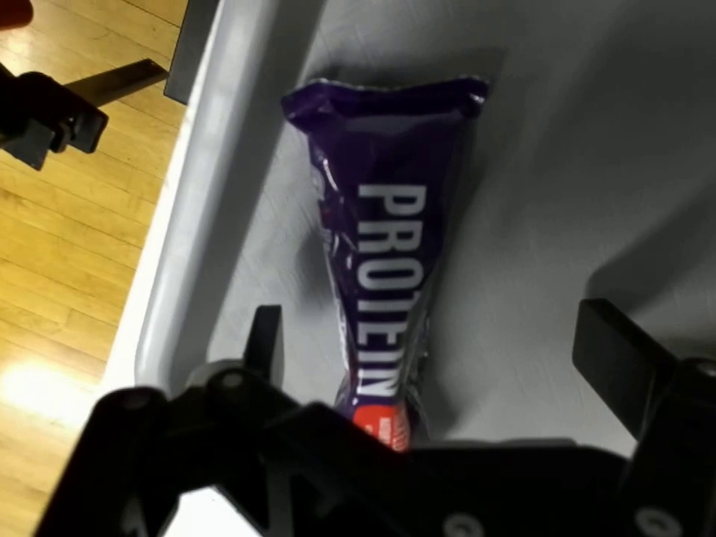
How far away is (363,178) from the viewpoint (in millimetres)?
133

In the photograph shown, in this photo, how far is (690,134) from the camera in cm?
14.5

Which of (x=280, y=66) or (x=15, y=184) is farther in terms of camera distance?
(x=15, y=184)

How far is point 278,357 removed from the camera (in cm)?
13.7

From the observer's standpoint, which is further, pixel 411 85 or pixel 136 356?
pixel 136 356

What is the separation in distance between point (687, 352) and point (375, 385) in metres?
0.10

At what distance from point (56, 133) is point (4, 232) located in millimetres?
1148

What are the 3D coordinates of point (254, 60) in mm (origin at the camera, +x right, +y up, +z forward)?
(-24, 49, 127)

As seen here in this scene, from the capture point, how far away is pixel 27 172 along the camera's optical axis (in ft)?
3.61

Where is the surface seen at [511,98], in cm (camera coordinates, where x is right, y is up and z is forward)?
(3.9, 4.4, 14.3)

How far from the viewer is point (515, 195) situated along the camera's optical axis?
15.5cm

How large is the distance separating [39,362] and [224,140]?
1482 millimetres

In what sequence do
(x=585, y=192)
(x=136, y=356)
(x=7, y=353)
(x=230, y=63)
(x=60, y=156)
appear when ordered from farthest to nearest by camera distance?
(x=7, y=353)
(x=60, y=156)
(x=136, y=356)
(x=585, y=192)
(x=230, y=63)

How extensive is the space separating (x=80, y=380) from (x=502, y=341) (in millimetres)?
1457

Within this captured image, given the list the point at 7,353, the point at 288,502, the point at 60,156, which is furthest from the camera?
the point at 7,353

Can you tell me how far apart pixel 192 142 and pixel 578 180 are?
0.341 feet

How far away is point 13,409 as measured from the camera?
1449 millimetres

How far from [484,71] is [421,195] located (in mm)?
36

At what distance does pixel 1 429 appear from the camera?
1.49 meters

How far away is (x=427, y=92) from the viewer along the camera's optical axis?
0.13 metres

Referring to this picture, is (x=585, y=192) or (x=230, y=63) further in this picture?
(x=585, y=192)

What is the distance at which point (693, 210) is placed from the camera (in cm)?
15.4

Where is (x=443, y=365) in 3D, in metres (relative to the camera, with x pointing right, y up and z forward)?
(0.028, -0.033, 0.185)
